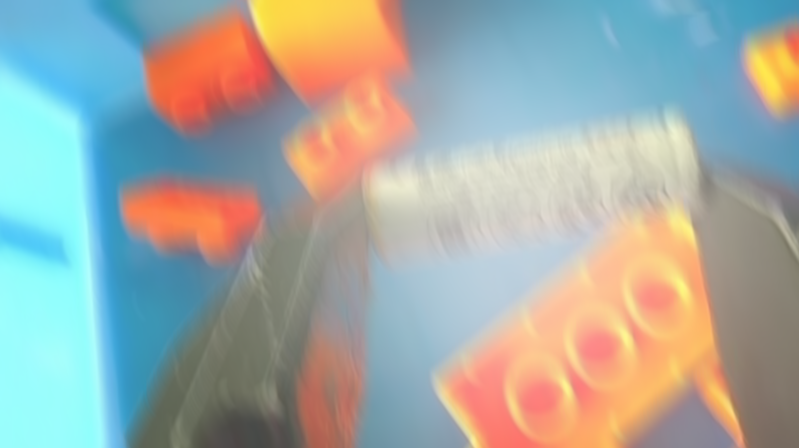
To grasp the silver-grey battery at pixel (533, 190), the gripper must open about 1.3 cm.
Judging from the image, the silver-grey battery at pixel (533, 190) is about 4.7 cm long.
